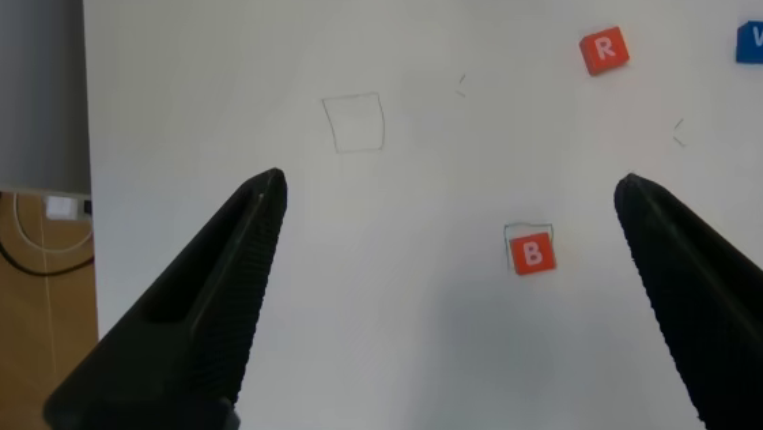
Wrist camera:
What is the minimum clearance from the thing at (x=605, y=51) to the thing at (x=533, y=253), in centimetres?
13.5
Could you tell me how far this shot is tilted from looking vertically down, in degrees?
7
